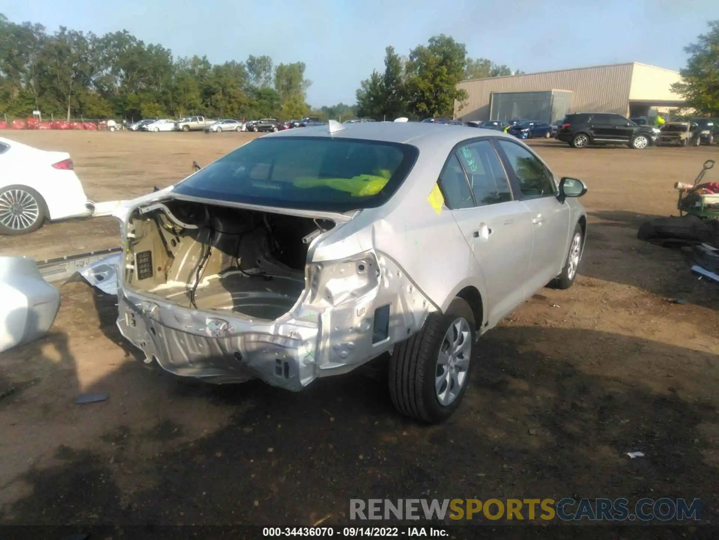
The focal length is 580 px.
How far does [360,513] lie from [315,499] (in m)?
0.24

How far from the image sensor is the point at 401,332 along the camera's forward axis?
3066 mm

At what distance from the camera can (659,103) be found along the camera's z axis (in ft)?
168

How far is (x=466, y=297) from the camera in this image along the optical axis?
3668mm

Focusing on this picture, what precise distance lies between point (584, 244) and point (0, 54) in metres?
91.4

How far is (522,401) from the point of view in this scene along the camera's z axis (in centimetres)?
380

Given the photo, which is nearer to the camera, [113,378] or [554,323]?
[113,378]

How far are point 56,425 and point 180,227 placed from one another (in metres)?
1.42

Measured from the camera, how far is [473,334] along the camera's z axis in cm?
374

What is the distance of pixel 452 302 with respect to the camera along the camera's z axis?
11.2 ft

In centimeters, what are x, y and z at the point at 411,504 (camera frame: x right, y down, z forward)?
(26, 116, 285)

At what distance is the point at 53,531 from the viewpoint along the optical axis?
8.59ft

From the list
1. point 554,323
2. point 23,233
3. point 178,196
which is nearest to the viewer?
point 178,196

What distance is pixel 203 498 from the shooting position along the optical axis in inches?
112

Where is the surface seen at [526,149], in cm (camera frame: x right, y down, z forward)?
(142, -103, 490)

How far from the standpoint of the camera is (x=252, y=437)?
11.0 ft

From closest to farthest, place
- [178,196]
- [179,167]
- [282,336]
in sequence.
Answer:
1. [282,336]
2. [178,196]
3. [179,167]

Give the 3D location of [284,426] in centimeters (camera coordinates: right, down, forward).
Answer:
(-45, 94, 345)

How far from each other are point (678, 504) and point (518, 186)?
7.85 ft

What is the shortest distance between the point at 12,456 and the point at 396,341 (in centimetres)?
219

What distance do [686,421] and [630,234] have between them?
5749mm

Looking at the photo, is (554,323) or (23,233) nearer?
(554,323)

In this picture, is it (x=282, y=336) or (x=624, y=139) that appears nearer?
(x=282, y=336)
